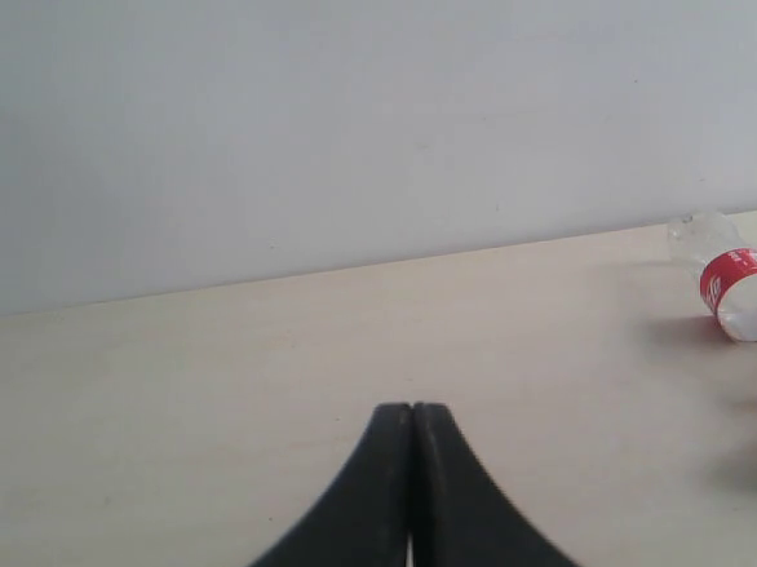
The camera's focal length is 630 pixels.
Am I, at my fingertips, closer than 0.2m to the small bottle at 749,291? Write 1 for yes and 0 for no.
0
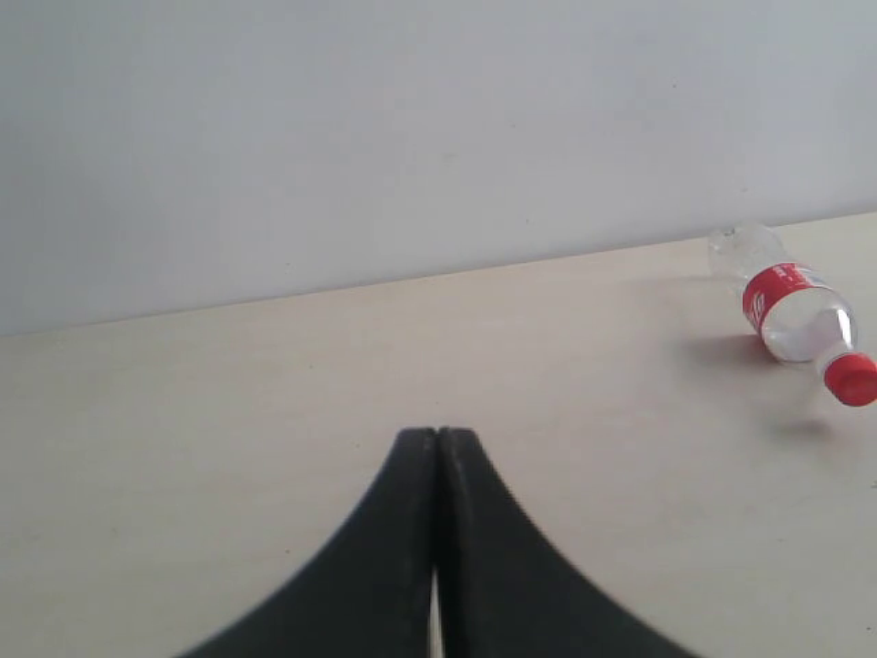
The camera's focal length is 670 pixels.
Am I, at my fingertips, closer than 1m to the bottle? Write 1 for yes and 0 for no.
1
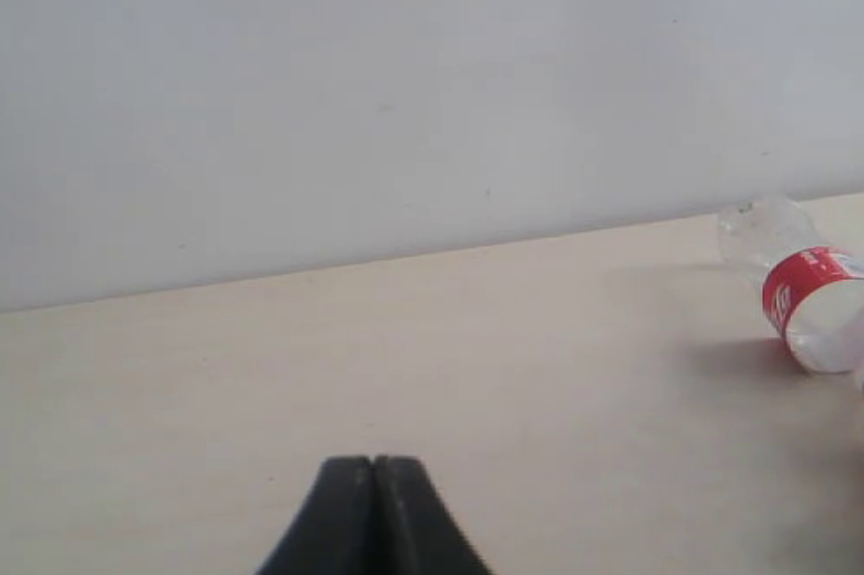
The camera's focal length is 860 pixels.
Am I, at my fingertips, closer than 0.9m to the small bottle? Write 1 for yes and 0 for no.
1
